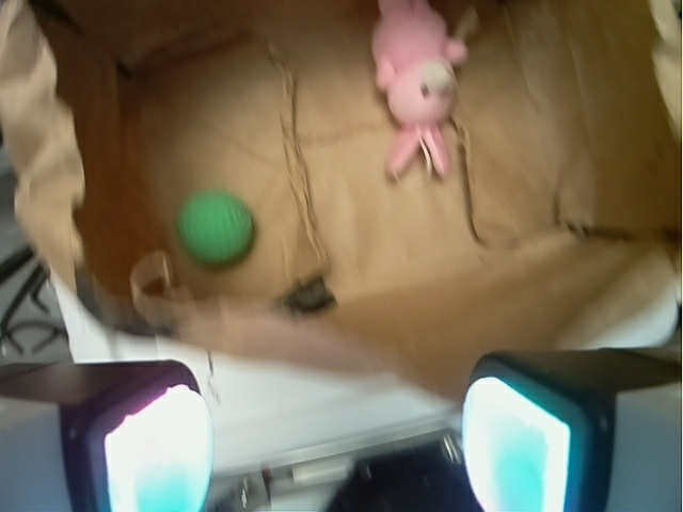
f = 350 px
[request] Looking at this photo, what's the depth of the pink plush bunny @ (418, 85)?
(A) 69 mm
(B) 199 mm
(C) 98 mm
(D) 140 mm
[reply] B
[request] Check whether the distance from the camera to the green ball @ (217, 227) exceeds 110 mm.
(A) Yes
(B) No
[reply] A
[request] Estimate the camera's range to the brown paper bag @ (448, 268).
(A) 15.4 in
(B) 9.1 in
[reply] B
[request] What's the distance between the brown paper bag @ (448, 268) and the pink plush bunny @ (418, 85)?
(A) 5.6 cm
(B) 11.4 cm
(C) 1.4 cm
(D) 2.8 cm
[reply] B
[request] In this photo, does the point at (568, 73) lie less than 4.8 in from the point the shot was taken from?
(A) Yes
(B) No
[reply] B
